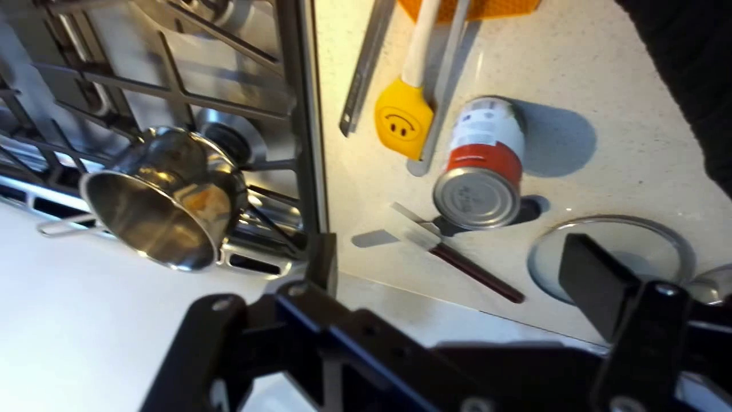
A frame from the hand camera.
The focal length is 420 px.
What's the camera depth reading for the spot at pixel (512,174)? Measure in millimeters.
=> 343 mm
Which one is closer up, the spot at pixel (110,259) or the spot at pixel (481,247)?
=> The spot at pixel (481,247)
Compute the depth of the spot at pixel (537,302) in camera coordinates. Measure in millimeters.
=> 593 mm
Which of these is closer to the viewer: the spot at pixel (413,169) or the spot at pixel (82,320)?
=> The spot at pixel (413,169)
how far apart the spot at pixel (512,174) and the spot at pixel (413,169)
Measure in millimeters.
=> 172 mm
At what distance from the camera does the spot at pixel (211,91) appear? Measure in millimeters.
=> 512 mm
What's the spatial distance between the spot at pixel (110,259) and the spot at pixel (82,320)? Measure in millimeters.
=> 114 mm
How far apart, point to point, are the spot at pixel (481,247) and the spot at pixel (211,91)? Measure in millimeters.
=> 394 mm
